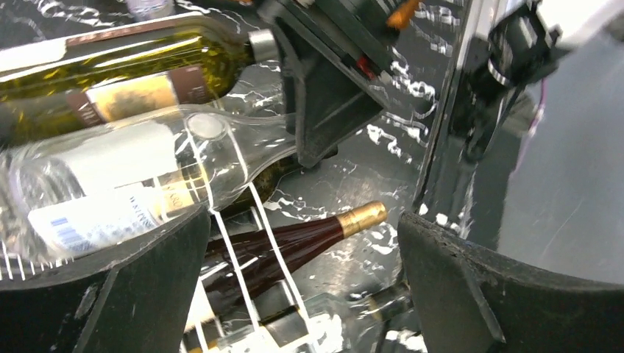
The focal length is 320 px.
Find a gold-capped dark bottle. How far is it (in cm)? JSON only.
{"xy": [85, 80], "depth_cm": 23.4}
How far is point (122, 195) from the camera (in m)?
0.206
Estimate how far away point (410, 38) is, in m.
0.516
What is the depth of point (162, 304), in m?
0.104
